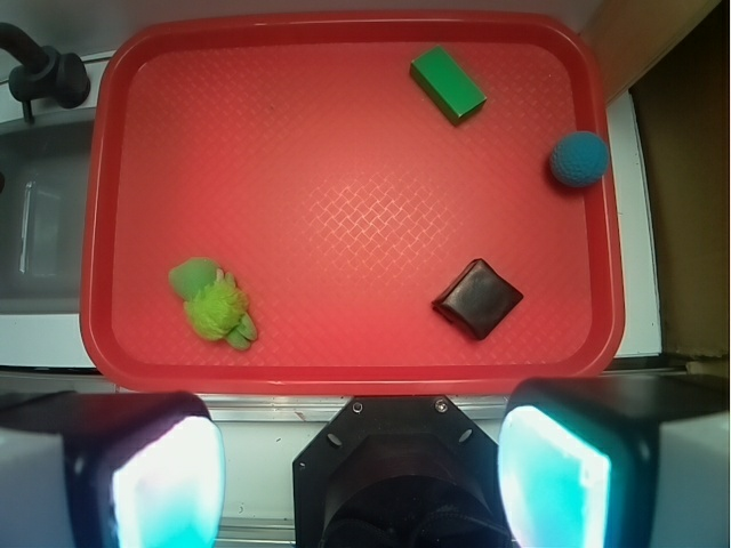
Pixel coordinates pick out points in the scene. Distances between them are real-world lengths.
Q: Determine the distance from the spot at (270, 179) to the spot at (527, 356).
A: 25.0 centimetres
Q: the depth at the spot at (527, 356)?
A: 29.0 centimetres
Q: From this vantage point, how far off is the spot at (227, 155)?
A: 31.3 centimetres
Q: How far does the camera sit from the spot at (342, 323)?
A: 29.8 centimetres
